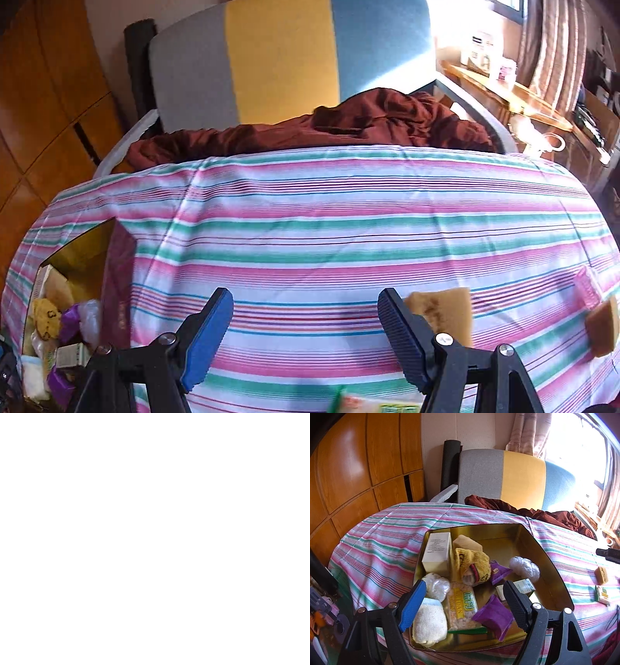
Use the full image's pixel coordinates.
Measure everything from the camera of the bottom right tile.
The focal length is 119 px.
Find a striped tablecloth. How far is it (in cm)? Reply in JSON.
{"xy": [387, 545], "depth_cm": 34.3}
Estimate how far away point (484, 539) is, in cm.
34.3
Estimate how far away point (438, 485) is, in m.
1.222
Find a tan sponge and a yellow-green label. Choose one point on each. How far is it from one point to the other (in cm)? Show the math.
Tan sponge: pixel (466, 542), depth: about 25.6 cm
Yellow-green label: pixel (463, 607), depth: about 17.6 cm
Gap across the image: about 10.9 cm
Depth gap = 25.6 - 17.6 = 8.0 cm
Total distance = sqrt(gap across the image^2 + depth gap^2) = sqrt(10.9^2 + 8.0^2) = 13.5 cm
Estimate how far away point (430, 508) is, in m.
0.528
